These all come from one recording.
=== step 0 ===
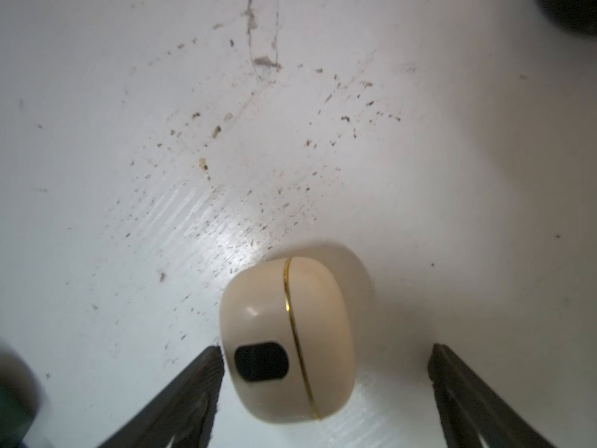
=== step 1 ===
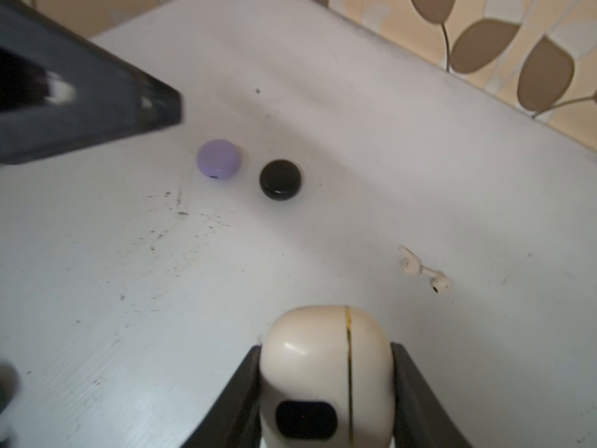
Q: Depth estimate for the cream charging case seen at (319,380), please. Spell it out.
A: seventy-eight millimetres
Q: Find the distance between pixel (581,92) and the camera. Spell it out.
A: three hundred twenty millimetres
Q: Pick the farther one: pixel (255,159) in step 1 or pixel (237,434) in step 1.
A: pixel (255,159) in step 1
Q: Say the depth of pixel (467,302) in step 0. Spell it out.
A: ninety millimetres
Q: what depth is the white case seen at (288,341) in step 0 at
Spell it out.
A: eighty-three millimetres
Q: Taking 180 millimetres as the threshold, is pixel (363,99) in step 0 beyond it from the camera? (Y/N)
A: N
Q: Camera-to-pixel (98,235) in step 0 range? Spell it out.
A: one hundred nineteen millimetres
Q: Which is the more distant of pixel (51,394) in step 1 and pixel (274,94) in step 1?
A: pixel (274,94) in step 1
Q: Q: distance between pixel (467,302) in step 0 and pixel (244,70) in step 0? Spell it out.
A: one hundred nineteen millimetres
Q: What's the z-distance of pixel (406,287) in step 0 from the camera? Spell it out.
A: ninety-four millimetres
